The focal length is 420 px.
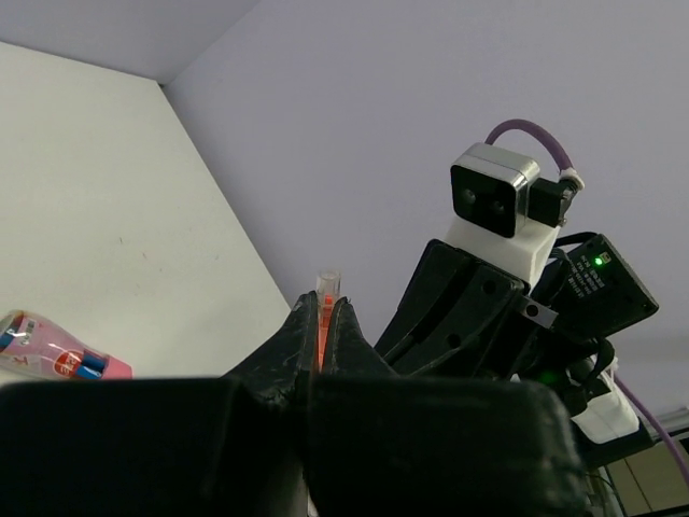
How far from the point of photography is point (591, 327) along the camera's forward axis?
26.3 centimetres

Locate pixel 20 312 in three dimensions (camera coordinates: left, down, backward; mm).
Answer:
(284, 44, -367)

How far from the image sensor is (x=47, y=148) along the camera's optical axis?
0.524 metres

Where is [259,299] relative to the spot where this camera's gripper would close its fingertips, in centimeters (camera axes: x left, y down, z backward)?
(14.7, 5.1, -61.6)

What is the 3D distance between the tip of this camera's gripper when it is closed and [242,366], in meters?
0.065

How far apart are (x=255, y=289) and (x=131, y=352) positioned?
29.8 centimetres

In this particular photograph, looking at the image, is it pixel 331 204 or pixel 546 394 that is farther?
pixel 331 204

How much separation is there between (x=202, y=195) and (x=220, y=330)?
0.266 metres

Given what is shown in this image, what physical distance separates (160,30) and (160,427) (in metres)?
0.824

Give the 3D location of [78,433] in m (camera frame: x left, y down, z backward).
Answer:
(0.020, 0.013, -0.031)

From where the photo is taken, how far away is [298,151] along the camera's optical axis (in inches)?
31.74

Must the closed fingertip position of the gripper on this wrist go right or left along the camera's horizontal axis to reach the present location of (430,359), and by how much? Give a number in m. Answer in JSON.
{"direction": "right", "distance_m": 0.048}

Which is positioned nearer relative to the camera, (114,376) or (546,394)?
(546,394)

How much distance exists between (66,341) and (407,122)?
1.975 ft

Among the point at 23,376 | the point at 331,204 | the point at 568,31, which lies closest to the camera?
the point at 23,376

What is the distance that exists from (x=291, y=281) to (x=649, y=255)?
635mm

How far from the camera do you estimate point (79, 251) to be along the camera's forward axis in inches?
19.45

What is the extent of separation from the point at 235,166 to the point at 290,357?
0.814 meters

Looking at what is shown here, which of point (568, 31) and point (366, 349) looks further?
point (568, 31)

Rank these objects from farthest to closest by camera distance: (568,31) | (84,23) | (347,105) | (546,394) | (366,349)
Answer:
(347,105) > (568,31) > (84,23) > (366,349) > (546,394)

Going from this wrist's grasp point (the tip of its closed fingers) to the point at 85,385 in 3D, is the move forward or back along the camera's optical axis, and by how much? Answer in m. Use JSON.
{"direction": "back", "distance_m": 0.116}

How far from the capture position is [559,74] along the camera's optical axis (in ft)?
2.156

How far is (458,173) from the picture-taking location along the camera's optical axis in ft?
0.740

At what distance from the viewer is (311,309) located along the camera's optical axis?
0.426ft

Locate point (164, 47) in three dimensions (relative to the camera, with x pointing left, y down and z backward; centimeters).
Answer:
(31.8, -37.7, -73.7)

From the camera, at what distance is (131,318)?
1.681ft

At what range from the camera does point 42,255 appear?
0.454 metres
